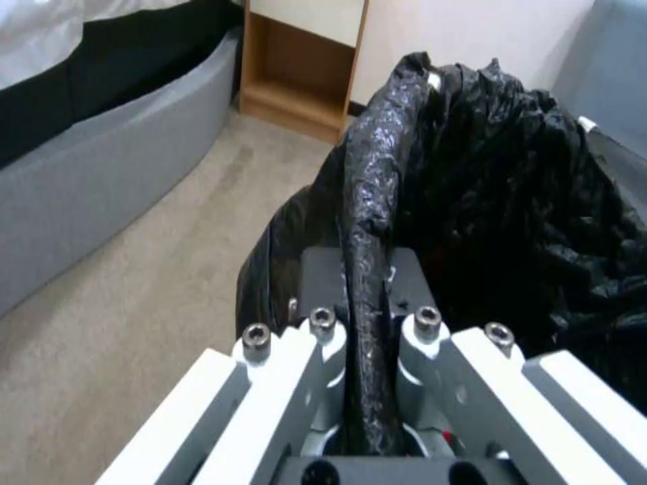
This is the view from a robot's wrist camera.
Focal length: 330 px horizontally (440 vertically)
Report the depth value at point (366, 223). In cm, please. 10.9 centimeters, roughly.
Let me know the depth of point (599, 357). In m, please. Looks like 0.206 meters.
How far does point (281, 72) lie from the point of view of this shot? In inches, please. About 56.5 inches.
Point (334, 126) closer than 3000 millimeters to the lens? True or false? true
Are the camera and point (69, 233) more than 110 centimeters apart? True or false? false
